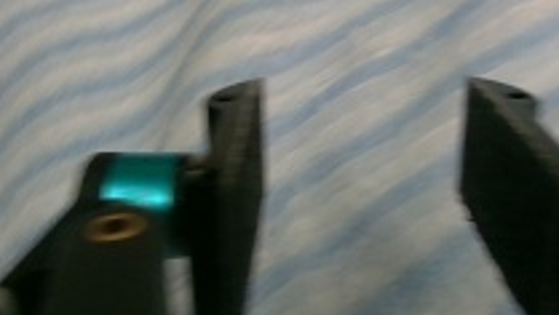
What is the distance between the camera and the surface at x=220, y=57, in inches? 7.1
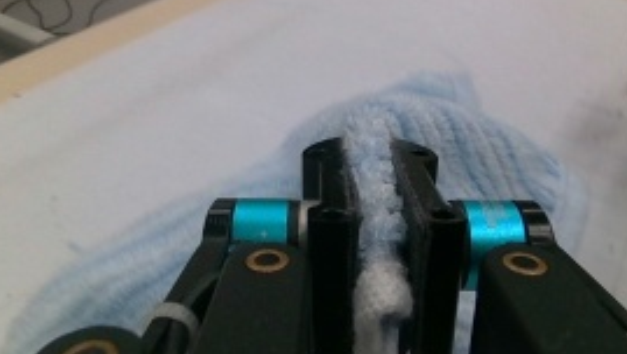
What is the distance between the camera and the surface at x=593, y=306, in inches? 2.5
